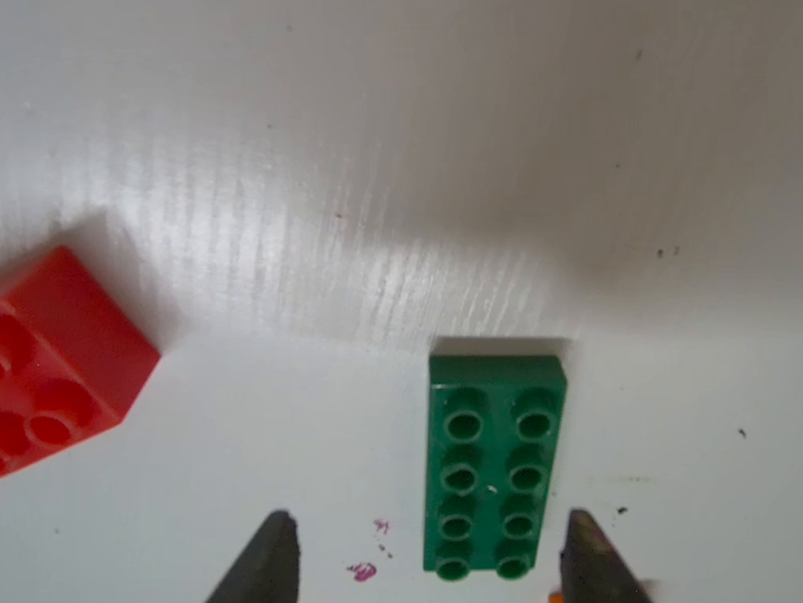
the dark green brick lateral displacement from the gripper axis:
right 16mm
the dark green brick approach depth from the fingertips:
31mm
